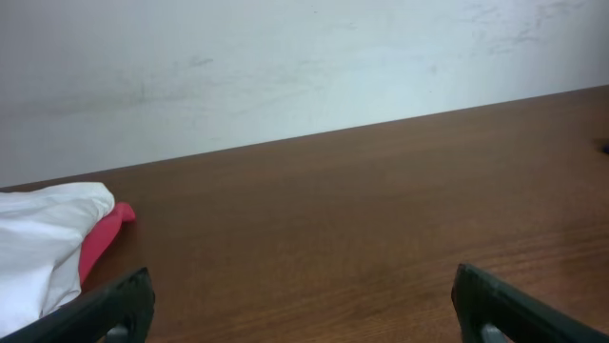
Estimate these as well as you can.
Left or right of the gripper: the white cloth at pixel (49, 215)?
Left, I think.

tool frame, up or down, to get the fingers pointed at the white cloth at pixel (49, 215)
You'd move down.

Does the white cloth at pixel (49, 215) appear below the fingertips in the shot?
No.

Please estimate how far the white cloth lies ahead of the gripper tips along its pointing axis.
Estimated 7.5 inches.

